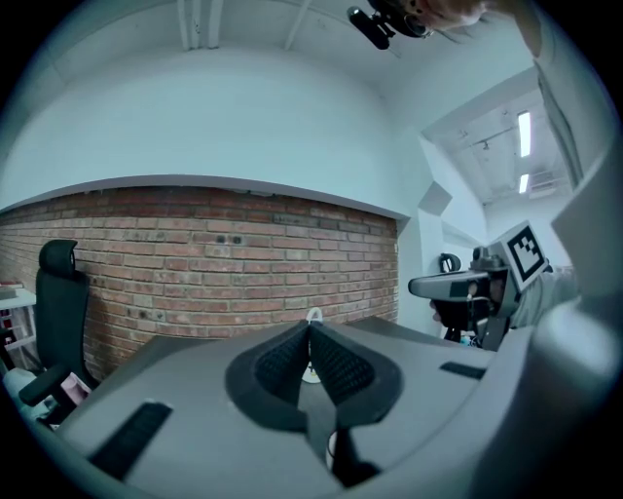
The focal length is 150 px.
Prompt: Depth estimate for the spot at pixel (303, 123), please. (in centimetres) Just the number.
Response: 64.9

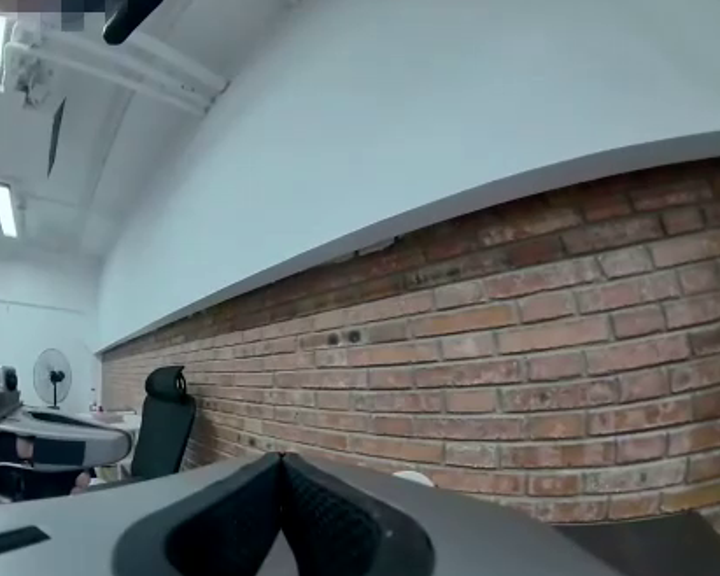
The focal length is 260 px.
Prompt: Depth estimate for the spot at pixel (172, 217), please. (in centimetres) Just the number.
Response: 133.5

